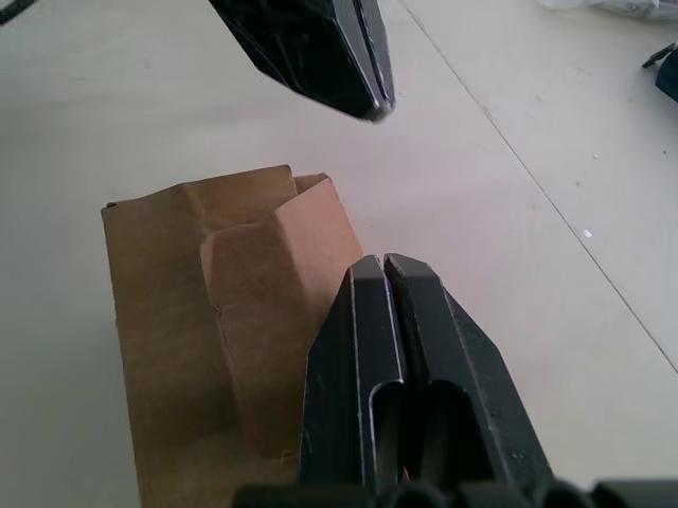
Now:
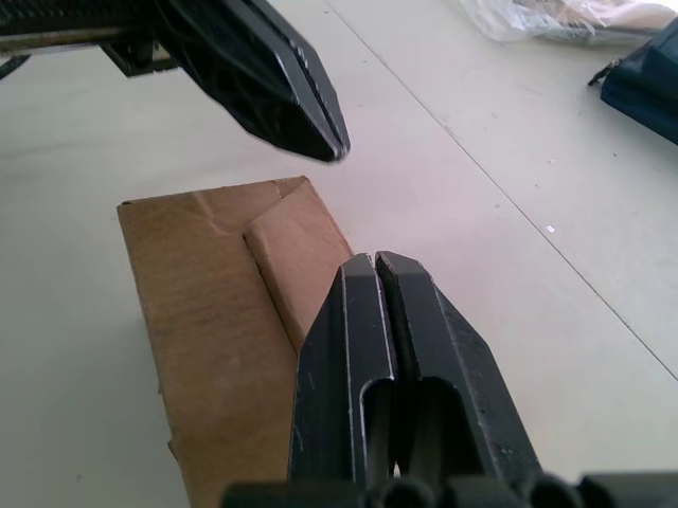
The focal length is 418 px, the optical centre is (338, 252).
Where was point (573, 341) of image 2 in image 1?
[601, 363]
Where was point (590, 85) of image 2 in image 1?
[645, 67]
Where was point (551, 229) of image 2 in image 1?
[588, 233]
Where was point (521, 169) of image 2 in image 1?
[562, 162]
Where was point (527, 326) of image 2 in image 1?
[553, 343]
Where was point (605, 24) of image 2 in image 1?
out of view
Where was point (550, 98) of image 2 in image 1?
[599, 81]
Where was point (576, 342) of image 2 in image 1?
[604, 364]
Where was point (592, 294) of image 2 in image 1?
[626, 311]
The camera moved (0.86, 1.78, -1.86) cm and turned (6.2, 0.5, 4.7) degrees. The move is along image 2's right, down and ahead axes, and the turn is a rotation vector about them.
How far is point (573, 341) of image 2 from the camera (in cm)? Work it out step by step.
Match in image 1: (601, 363)
Lens distortion: small
With the camera's turn undone = (601, 363) rotated by (-6.2, -0.5, -4.7) degrees = (615, 389)
Disparity in y = 389 - 341 = 48 px
Pixels from centre = 389 - 252 = 137 px
Depth = (focal length * move down - pixels from centre * move ahead) / disparity = (418 * 1.78 - 137 * (-1.86)) / 48 = (744.04 - (-254.82)) / 48 = 998.86 / 48 = 20.8 cm
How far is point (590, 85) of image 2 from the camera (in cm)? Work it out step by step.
Match in image 1: (645, 67)
Lens distortion: small
With the camera's turn undone = (645, 67) rotated by (-6.2, -0.5, -4.7) degrees = (613, 97)
Disparity in x = 613 - 590 = 23 px
Pixels from centre = 613 - 338 = 275 px
Depth = (focal length * move right - pixels from centre * move ahead) / disparity = (418 * 0.86 - 275 * (-1.86)) / 23 = (359.48 - (-511.5)) / 23 = 870.98 / 23 = 37.9 cm
